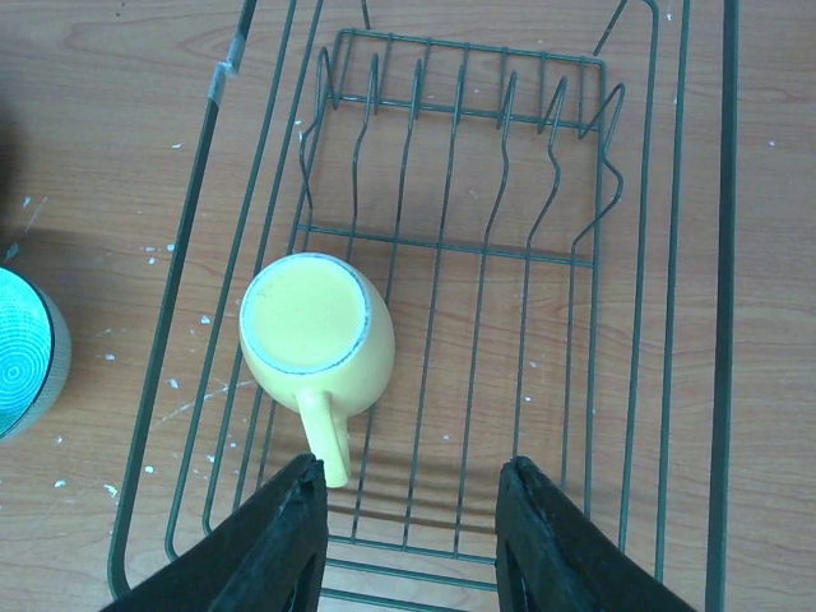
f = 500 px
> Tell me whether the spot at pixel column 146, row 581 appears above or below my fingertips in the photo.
The spot at pixel column 146, row 581 appears below the fingertips in the photo.
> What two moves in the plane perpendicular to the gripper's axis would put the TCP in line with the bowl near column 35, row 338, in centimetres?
In the tool frame, pointing the fingers straight at the bowl near column 35, row 338 calls for a shift of 25 centimetres to the left and 10 centimetres down.
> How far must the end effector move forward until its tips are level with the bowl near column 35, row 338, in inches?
Counting only the direction the gripper points, the bowl near column 35, row 338 is ahead of the jaw tips by 8 inches.
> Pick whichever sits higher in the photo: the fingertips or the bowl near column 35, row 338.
In the photo, the bowl near column 35, row 338 appears higher than the fingertips.
